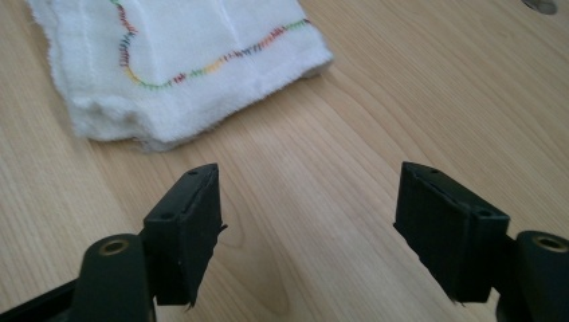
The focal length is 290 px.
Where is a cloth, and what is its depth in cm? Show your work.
Position in the image: (163, 63)
Opposite edges: (53, 75), (301, 75)
Size in the image = 301 − 53 = 248 px
Real size ≈ 13.1 cm
Distance = focal length × real size ÷ size in the image = 290 × 13.1 ÷ 248 = 15.3 cm
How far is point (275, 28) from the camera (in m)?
0.172
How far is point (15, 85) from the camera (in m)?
0.154
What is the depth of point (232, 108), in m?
0.158
